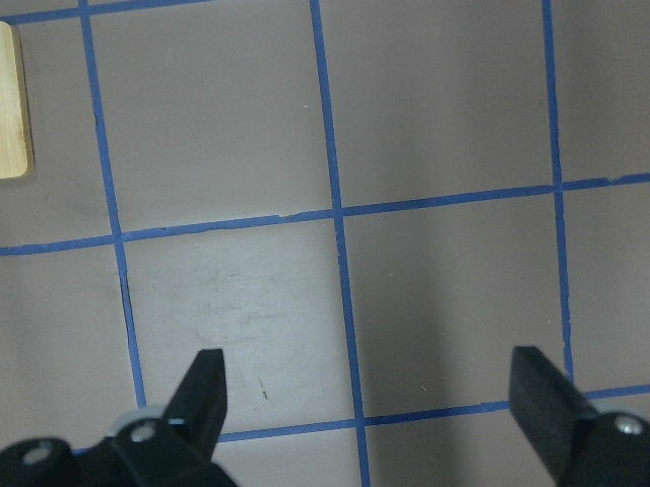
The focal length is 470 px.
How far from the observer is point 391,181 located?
504 mm

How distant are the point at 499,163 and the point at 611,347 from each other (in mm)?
239

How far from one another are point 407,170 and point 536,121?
15.0cm

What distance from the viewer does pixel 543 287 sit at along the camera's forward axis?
513 millimetres

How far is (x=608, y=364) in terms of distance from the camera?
517mm

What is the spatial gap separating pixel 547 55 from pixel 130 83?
0.446m

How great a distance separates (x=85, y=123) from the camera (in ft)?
1.624

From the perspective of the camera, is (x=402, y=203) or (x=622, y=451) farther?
(x=402, y=203)

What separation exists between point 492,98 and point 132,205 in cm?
40.1

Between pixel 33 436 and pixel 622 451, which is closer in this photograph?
pixel 622 451

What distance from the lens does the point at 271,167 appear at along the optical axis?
1.644 ft

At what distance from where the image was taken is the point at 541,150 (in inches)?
20.02

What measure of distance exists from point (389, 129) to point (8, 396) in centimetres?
50.1

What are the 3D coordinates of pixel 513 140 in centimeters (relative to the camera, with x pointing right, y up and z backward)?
(19.8, 11.0, -50.6)

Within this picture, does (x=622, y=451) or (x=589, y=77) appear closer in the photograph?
(x=622, y=451)

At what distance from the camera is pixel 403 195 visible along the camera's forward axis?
505mm

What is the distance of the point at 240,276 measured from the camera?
1.656 feet

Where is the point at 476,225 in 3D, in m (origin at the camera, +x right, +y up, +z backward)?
(0.160, 0.018, -0.509)

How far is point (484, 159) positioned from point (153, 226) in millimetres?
362

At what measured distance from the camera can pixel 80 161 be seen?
496 millimetres

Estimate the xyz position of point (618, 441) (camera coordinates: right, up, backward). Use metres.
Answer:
(0.059, -0.041, -0.096)
